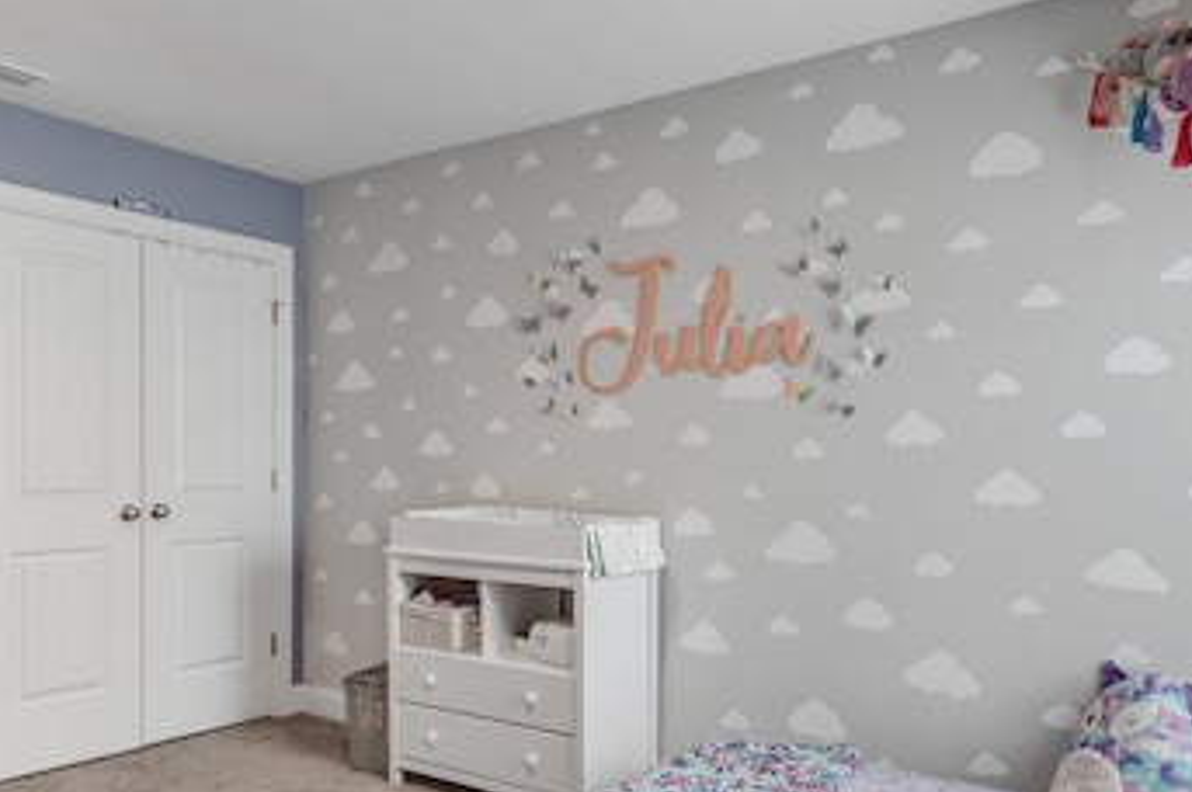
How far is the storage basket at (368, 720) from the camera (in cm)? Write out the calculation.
Edges: (363, 668), (368, 773)
Physical size ≈ 37.7 cm
Size in pixels = √((368 − 363)² + (773 − 668)²) = 105 px
Focal length ≈ 980 px
Distance = focal length × physical size ÷ size in pixels = 980 × 37.7 ÷ 105 = 351.9 cm
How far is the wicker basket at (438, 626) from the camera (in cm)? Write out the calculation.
Edges: (398, 626), (479, 626)
Physical size ≈ 27.1 cm
Size in pixels = 479 − 398 = 81 px
Distance = focal length × physical size ÷ size in pixels = 980 × 27.1 ÷ 81 = 327.9 cm
